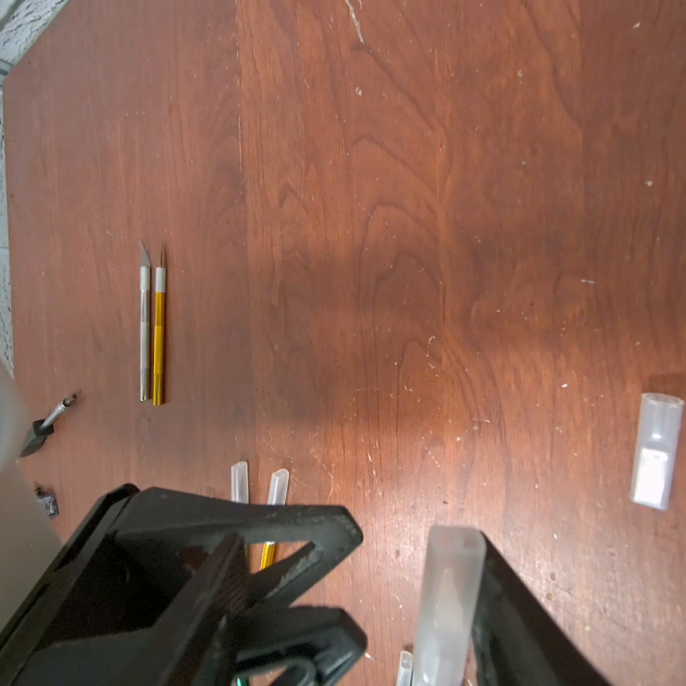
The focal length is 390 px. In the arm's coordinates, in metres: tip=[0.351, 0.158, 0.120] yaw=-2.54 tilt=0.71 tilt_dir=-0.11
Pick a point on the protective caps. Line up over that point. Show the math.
Protective caps: at (655, 451)
Spot straight below the gripper: (482, 443)
Offset right in the picture: about 0.066 m
Offset up in the picture: about 0.010 m (measured in the arm's xy plane; from this camera angle, the point appears below the landing spot)
Picture right, in the arm's axes = (cos(yaw), sin(yaw)) = (cos(-2.54), sin(-2.54)) = (-0.824, -0.566)
Picture up, in the arm's axes = (-sin(yaw), cos(yaw)) = (0.566, -0.824)
Move = offset right * picture right + offset up * picture up = 0.066 * (-0.824, -0.566) + 0.010 * (0.566, -0.824) = (-0.049, -0.046) m
Target = tip + move = (0.351, 0.158) + (-0.049, -0.046) = (0.302, 0.112) m
Distance to move = sqrt((-0.049)^2 + (-0.046)^2) = 0.067 m
Lined up before the move (within 0.02 m)? 0.067 >= 0.02, so no
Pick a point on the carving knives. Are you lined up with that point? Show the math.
Carving knives: at (159, 339)
Spot straight below the gripper: (482, 443)
Offset right in the picture: about -0.275 m
Offset up in the picture: about 0.042 m
Picture right, in the arm's axes = (cos(yaw), sin(yaw)) = (cos(-2.54), sin(-2.54)) = (-0.824, -0.566)
Picture up, in the arm's axes = (-sin(yaw), cos(yaw)) = (0.566, -0.824)
Move = offset right * picture right + offset up * picture up = -0.275 * (-0.824, -0.566) + 0.042 * (0.566, -0.824) = (0.250, 0.121) m
Target = tip + move = (0.351, 0.158) + (0.250, 0.121) = (0.601, 0.279) m
Distance to move = sqrt(0.250^2 + 0.121^2) = 0.278 m
Lined up (within 0.02 m)? 0.278 >= 0.02, so no
